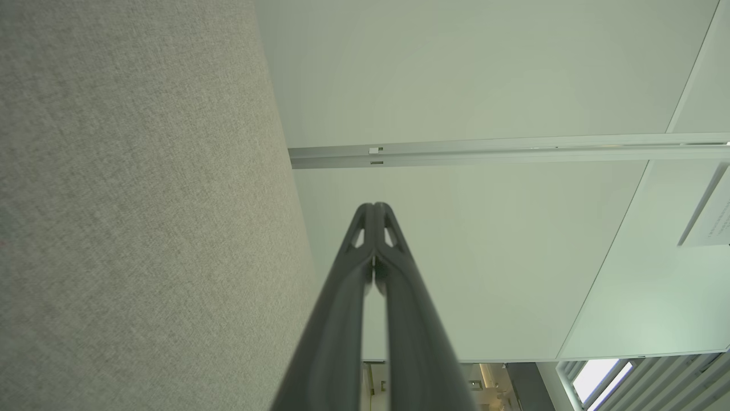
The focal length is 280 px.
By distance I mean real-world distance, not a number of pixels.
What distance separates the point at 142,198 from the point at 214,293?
10.0 centimetres

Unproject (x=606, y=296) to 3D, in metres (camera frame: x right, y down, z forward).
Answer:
(0.833, 0.362, 0.927)

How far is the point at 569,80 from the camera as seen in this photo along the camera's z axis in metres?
0.60

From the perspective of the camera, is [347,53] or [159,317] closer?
[159,317]

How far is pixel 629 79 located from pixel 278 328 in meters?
0.84

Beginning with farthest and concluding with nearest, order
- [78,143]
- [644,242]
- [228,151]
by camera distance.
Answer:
[644,242] → [228,151] → [78,143]

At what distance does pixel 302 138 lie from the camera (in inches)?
28.34

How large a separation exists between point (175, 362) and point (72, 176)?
135 mm

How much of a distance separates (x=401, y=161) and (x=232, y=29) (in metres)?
0.53

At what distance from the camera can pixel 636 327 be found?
991mm

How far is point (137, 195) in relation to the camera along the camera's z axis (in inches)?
6.11

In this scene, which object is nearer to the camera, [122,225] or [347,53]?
[122,225]

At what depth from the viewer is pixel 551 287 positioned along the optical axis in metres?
0.93

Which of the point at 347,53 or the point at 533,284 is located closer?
the point at 347,53

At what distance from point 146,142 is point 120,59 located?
47mm

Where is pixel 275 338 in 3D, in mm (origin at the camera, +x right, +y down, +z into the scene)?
(-110, 173, 323)

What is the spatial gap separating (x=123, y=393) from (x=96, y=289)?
64 mm

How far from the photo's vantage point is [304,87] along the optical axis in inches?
25.80

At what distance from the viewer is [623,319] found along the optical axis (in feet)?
3.19

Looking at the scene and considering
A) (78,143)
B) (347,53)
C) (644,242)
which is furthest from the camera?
(644,242)

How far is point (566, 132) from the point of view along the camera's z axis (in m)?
0.66

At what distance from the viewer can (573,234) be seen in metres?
0.81

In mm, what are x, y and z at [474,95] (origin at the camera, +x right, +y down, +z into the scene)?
(247, -227, 633)
